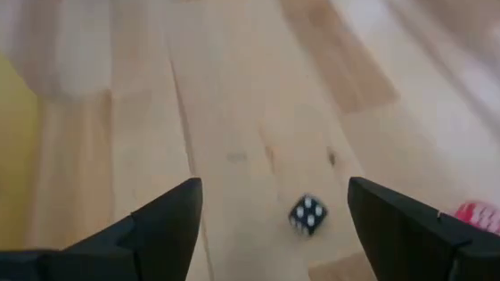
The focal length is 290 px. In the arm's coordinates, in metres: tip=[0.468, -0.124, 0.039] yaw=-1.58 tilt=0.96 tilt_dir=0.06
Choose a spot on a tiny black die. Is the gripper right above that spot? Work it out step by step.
Tiny black die: at (307, 213)
Where the gripper would land: (282, 224)
Gap right in the image ≈ 0.013 m
Gap up in the image ≈ 0.002 m
Image right, in the arm's axes = (cos(yaw), sin(yaw)) = (cos(-1.58), sin(-1.58)) = (-0.009, -1.000)
Image up, in the arm's axes = (-sin(yaw), cos(yaw)) = (1.000, -0.009)
Move = gap right × image right + gap up × image up = 0.013 × (-0.009, -1.000) + 0.002 × (1.000, -0.009) = (0.002, -0.013) m
Goal = tip + move = (0.468, -0.124) + (0.002, -0.013) = (0.470, -0.137) m
Length of the move = √(0.002² + (-0.013)²) = 0.013 m
Lined up (within 0.02 m)? 0.013 < 0.02, so yes
